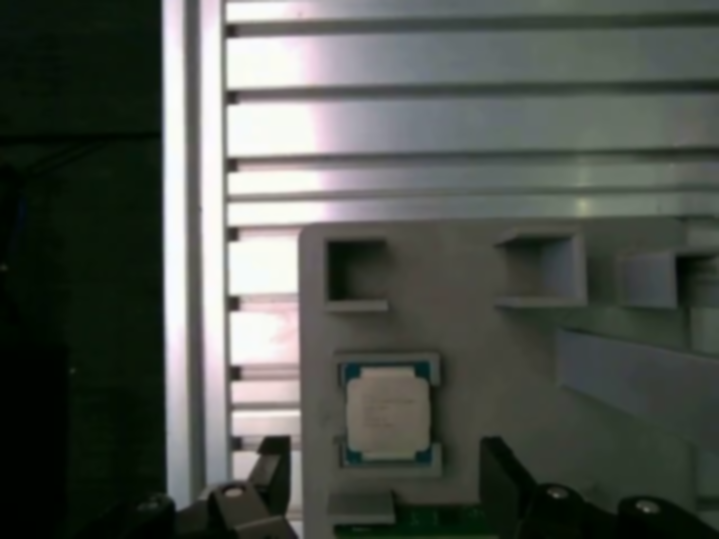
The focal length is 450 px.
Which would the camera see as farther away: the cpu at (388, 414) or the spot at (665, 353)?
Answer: cpu at (388, 414)
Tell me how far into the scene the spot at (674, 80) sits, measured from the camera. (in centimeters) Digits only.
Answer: 25.6
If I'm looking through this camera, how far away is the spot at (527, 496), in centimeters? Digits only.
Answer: 11.0
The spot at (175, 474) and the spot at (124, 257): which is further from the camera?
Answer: spot at (124, 257)
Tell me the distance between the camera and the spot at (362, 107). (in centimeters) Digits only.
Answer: 25.7
